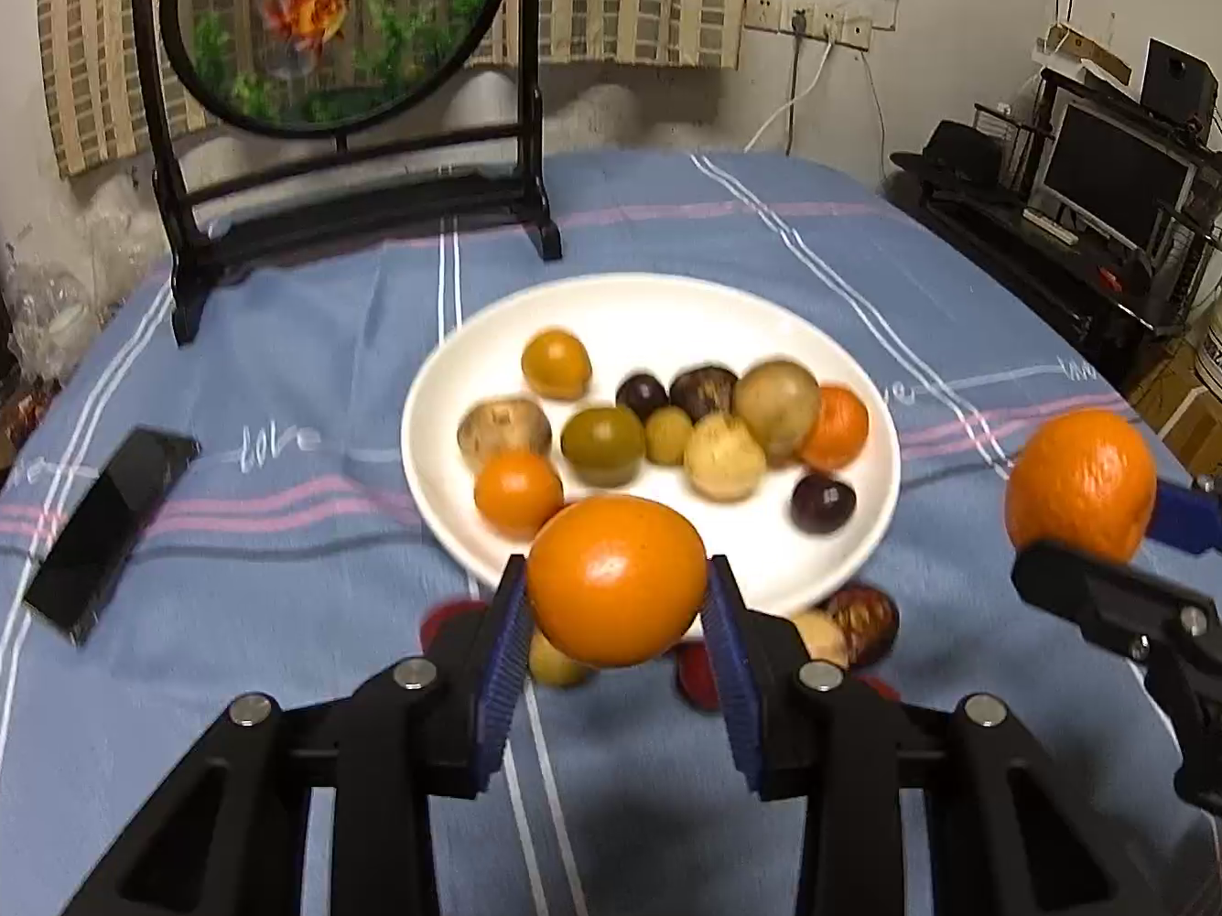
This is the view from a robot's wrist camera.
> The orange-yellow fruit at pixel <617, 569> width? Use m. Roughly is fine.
Around 0.03 m, I'd say.
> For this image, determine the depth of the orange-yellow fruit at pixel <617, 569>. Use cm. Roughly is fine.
Somewhere near 10 cm.
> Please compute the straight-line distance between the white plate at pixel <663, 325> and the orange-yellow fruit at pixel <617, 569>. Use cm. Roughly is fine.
Estimated: 28 cm.
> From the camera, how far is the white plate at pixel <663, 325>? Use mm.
I'd estimate 365 mm.
